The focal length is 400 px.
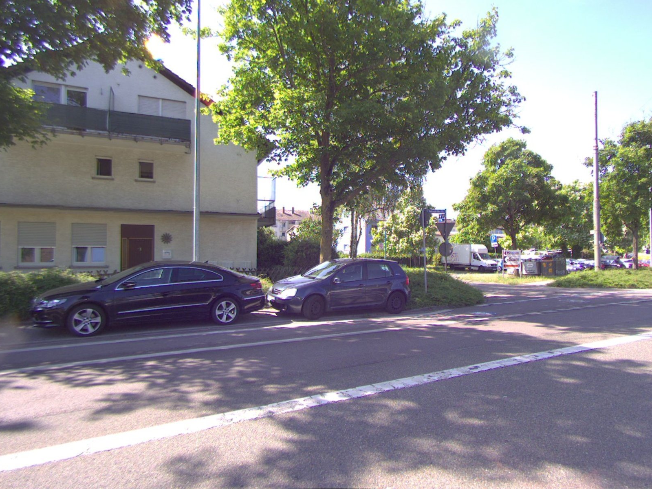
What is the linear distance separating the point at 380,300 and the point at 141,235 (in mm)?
11678

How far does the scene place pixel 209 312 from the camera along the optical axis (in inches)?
359

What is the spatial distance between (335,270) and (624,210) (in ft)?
71.5

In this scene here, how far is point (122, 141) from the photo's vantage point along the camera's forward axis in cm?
1688

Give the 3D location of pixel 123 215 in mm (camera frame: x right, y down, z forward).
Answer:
(-8612, -1166, 17369)

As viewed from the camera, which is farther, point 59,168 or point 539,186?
point 539,186

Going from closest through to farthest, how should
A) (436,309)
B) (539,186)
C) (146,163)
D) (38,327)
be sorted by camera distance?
(38,327) < (436,309) < (146,163) < (539,186)

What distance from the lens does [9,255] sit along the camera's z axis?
16.0 metres

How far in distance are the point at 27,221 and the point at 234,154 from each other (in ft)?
28.4

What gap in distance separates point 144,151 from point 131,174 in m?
1.12

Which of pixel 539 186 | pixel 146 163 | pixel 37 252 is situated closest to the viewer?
pixel 37 252

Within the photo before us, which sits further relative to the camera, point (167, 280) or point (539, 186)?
point (539, 186)

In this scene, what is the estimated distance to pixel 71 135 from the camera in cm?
1608

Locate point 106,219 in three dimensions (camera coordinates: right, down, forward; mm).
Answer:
(-9187, -1008, 17144)

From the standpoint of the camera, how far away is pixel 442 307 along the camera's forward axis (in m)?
12.2

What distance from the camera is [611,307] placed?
35.9 feet

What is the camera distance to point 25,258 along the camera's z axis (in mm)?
16311

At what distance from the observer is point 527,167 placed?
26.1 m

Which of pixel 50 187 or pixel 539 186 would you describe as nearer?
pixel 50 187

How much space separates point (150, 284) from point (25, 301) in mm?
3398

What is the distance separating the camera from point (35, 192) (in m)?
16.3

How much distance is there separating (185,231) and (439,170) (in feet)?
37.3

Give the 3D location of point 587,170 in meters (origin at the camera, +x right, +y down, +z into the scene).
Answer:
(16.59, -4.52, 24.96)
